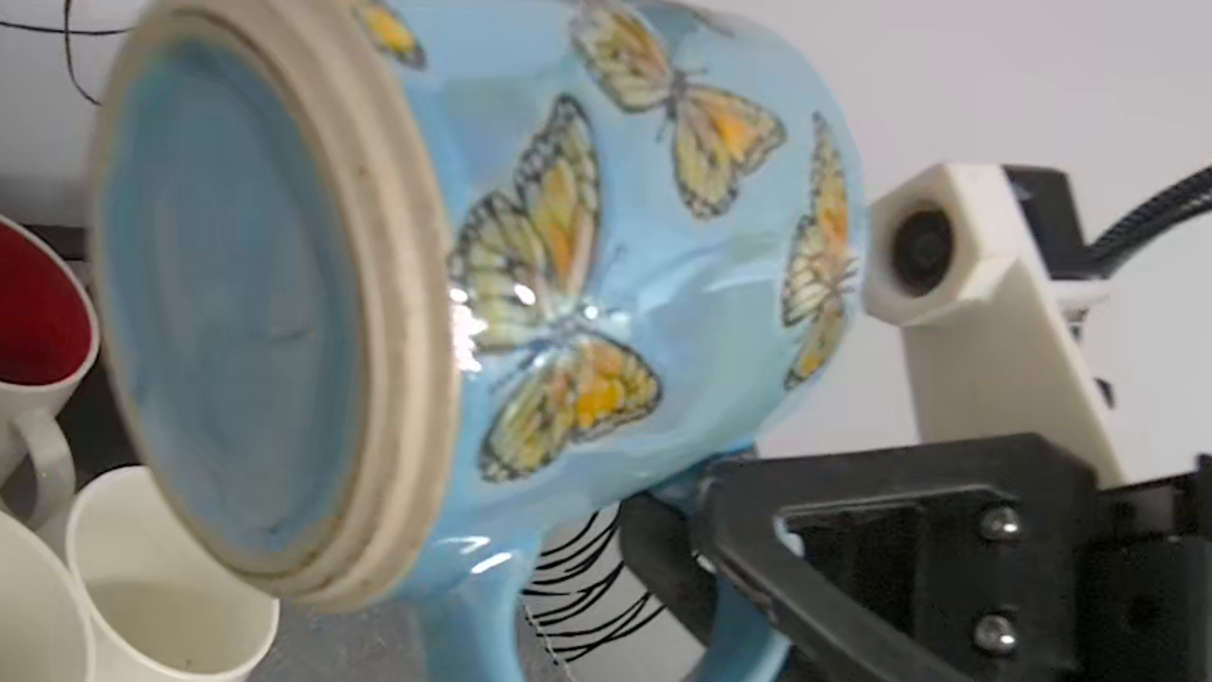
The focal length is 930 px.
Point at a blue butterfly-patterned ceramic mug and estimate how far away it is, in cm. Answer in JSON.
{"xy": [478, 216], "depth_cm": 10.0}
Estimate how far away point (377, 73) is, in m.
0.10
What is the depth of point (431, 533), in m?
0.11
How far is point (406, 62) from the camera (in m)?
0.10
